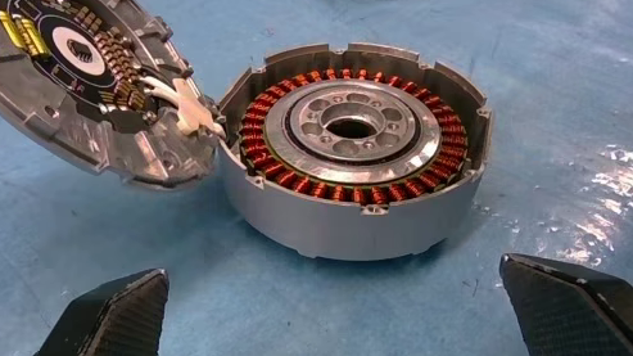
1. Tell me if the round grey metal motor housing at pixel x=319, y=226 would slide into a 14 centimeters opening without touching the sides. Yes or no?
Yes.
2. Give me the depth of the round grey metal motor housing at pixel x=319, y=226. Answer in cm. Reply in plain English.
Somewhere near 14.5 centimeters.
